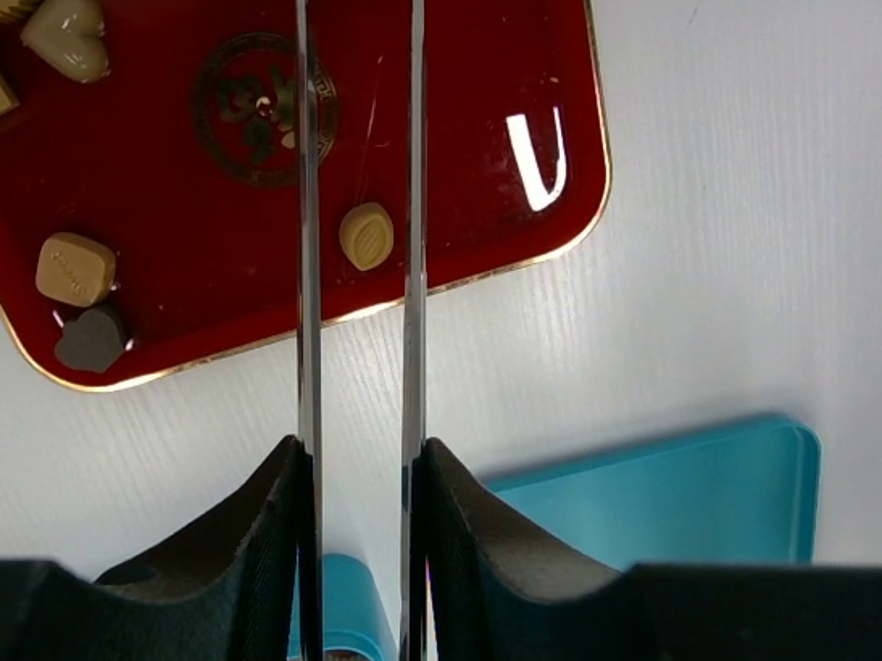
> Does the tan chocolate have a width larger than 1.1 centimetres?
yes
> I'd like the distance from the camera to the tan chocolate. Use cm.
25.1
> The red tray is how far from the camera? Use cm.
24.2
